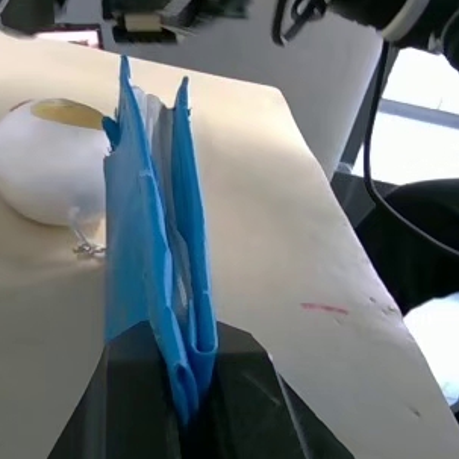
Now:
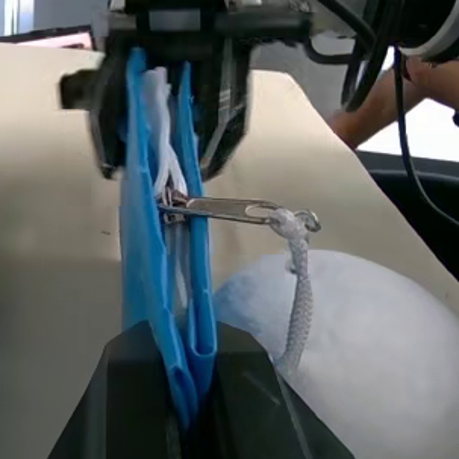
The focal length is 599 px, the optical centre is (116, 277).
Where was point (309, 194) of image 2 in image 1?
[267, 199]
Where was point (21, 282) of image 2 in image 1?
out of view
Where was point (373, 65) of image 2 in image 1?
moved
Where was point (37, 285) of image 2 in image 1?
out of view
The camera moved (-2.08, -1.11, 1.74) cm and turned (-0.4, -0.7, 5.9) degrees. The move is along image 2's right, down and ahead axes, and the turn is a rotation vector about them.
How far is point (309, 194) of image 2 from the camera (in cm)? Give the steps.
In image 1: (267, 199)
Lens distortion: small
Corrected for the turn = (267, 199) rotated by (0.4, 0.7, -5.9) degrees = (266, 179)
Disparity in x = 266 - 309 = -43 px
Pixels from centre = 266 - 116 = 150 px
Depth = (focal length * move right - pixels from centre * move ahead) / disparity = (599 * (-2.08) - 150 * 1.74) / (-43) = (-1245.92 - 261) / (-43) = -1506.92 / (-43) = 35.0 cm
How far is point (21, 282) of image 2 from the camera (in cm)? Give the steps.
In image 1: out of view, so can't triangulate
Estimated depth: about 23.2 cm
